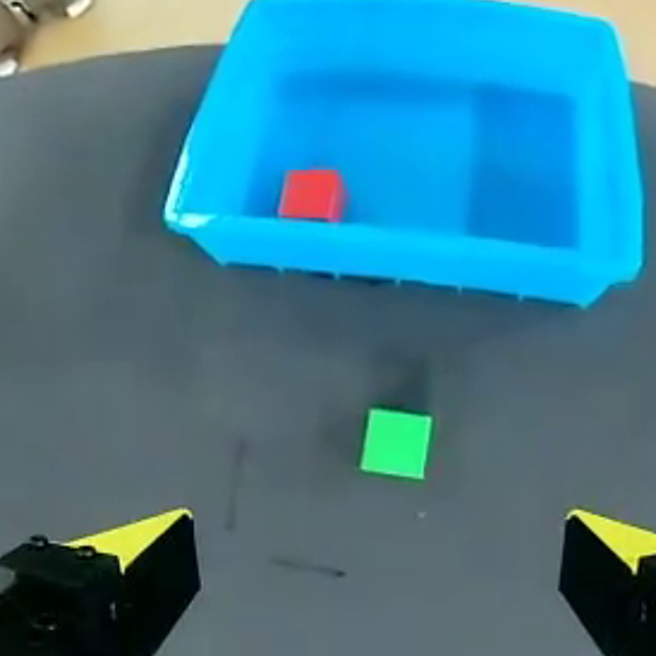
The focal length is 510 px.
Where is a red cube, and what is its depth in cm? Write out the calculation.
Location: (314, 197)
Edges: (283, 190), (345, 196)
Apparent span = √((345 - 283)² + (196 - 190)²) = 62 px
True span ≈ 3.4 cm
Depth = focal length × true span / apparent span = 510 × 3.4 / 62 = 28.0 cm
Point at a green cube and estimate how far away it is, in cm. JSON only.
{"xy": [396, 444], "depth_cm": 23.8}
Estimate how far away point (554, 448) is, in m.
0.260
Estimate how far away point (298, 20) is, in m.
0.264
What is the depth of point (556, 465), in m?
0.258
